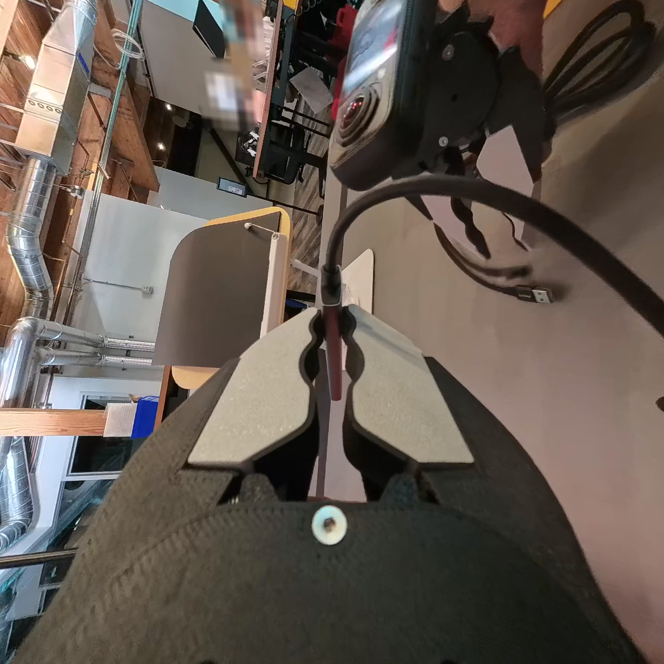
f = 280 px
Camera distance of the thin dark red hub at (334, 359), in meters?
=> 0.14 m
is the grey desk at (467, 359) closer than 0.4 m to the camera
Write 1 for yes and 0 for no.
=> 1
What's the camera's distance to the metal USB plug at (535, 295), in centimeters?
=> 22 cm
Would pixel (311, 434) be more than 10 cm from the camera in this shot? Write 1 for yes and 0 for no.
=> 0
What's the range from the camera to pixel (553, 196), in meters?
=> 0.23 m
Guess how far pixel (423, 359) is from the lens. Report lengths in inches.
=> 4 in
